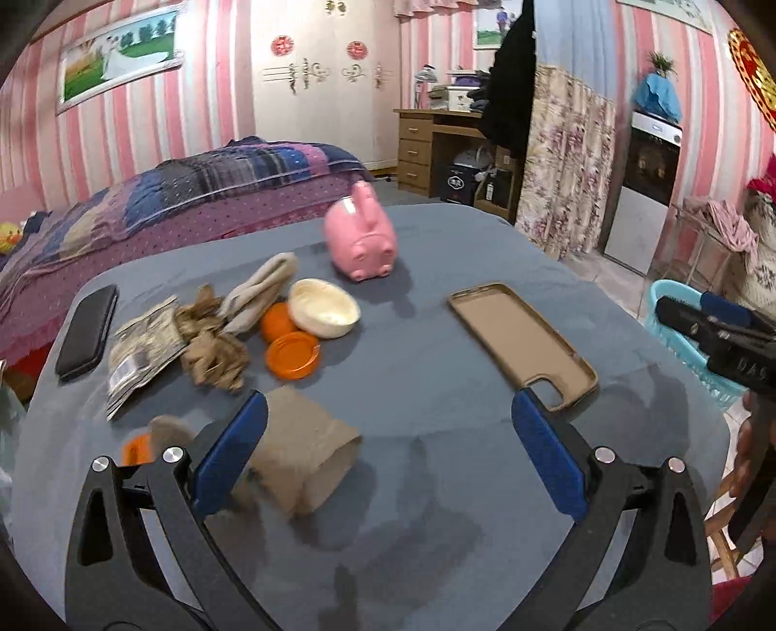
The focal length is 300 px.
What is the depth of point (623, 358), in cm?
21.9
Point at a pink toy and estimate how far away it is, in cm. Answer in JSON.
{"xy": [359, 233], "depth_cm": 28.5}
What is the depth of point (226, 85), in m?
1.94
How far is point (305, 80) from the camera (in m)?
1.95
